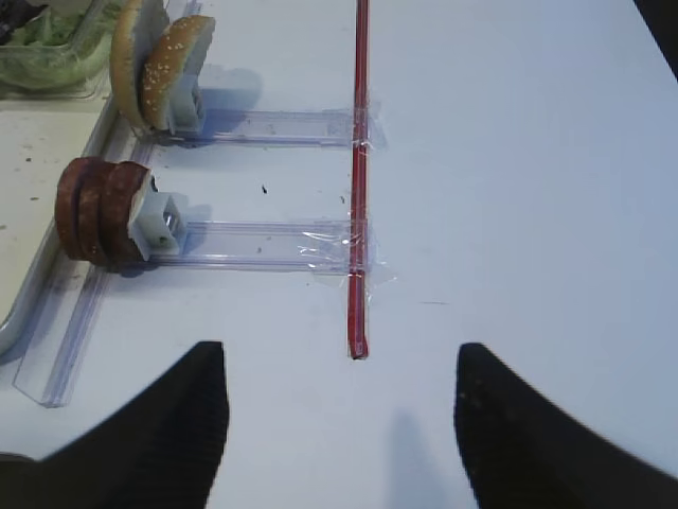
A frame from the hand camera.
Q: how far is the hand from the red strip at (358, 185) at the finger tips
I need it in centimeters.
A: ~26.9 cm.
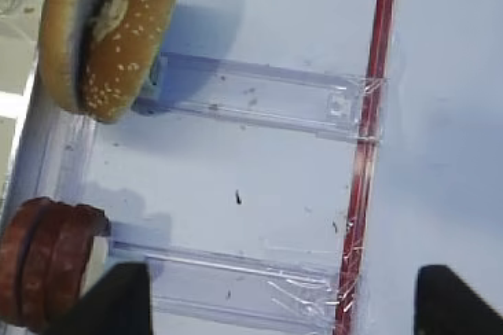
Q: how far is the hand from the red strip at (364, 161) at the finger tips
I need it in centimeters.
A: ~27.3 cm.
